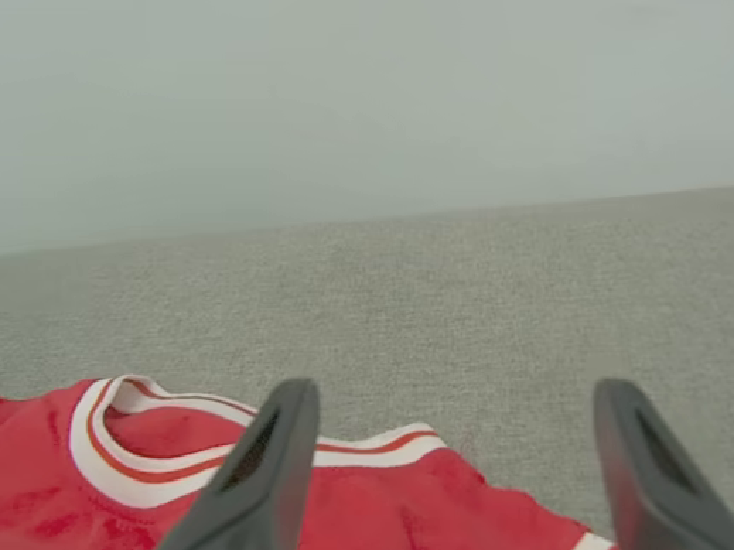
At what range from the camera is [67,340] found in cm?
37.0

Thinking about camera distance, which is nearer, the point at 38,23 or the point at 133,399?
the point at 133,399

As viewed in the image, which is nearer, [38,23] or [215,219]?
[38,23]

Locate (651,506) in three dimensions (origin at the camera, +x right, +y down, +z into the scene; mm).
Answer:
(34, 27, 76)

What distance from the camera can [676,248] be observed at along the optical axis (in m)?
0.354

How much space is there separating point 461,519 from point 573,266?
0.194m

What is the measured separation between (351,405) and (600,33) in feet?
1.309

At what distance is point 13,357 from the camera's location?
0.367 m

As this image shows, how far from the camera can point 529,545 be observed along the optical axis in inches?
7.65

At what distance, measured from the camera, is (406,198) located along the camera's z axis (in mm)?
632

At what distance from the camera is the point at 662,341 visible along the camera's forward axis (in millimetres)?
287

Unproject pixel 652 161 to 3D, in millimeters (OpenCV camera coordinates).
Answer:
(246, -98, 585)

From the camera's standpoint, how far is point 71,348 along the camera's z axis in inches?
14.25

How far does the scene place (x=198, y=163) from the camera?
643 millimetres

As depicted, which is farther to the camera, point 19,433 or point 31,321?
point 31,321

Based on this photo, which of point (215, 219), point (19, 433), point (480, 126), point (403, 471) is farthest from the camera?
point (215, 219)

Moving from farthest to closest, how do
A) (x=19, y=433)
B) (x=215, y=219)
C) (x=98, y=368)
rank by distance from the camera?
(x=215, y=219) → (x=98, y=368) → (x=19, y=433)

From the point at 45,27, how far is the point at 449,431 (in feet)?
1.680

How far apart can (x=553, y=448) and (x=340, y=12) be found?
1.389 feet

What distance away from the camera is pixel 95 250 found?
1.579ft

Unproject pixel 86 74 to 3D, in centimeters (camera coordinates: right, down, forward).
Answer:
(-22.8, -16.3, 61.7)

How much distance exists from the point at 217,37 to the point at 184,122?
79 millimetres

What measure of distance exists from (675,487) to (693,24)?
543 millimetres
